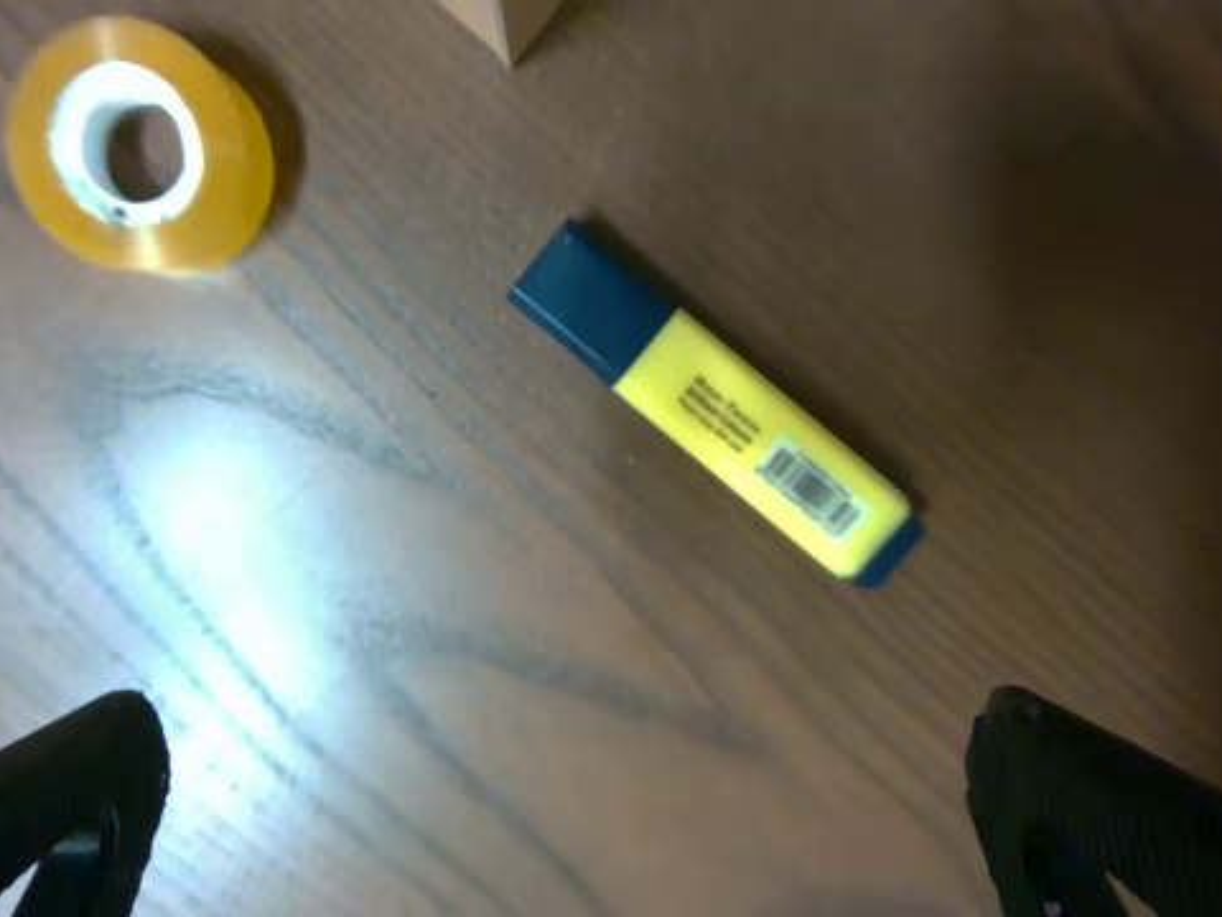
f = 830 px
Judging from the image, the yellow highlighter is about 0.11 metres long.
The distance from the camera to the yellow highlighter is 0.19 metres.
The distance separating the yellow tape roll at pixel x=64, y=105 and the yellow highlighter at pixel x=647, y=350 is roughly 0.14 metres.
